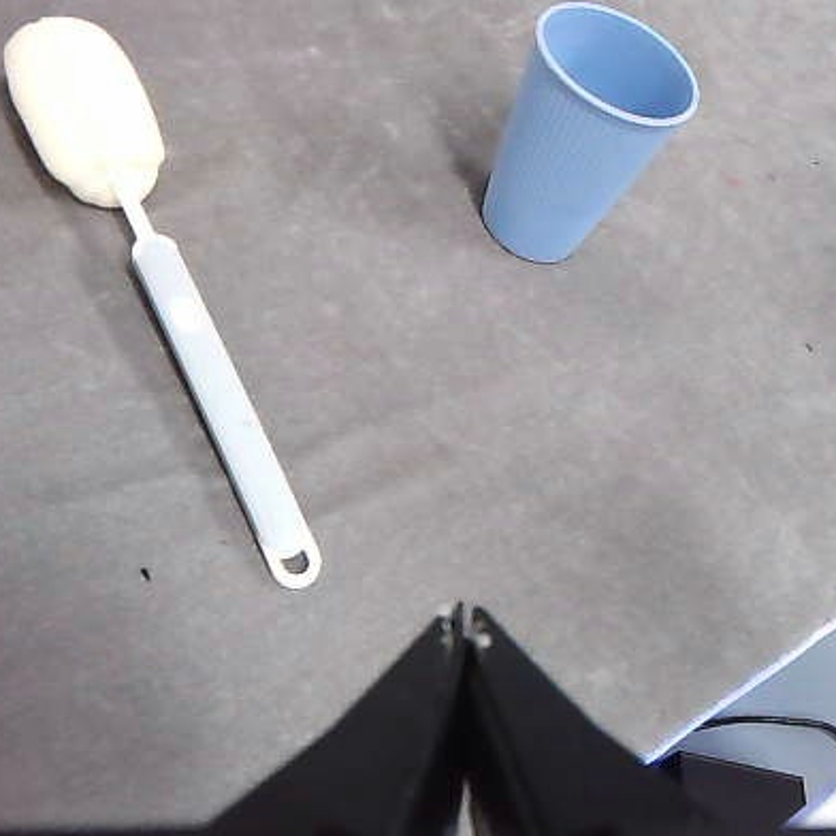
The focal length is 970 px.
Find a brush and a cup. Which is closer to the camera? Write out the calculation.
Brush: at (195, 338), depth ≈ 39.5 cm
Cup: at (585, 131), depth ≈ 44.0 cm
Compare the depths: 39.5 < 44.0
Closer to the camera: brush
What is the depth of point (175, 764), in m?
0.322
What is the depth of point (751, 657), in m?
0.426
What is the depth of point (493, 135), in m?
0.569
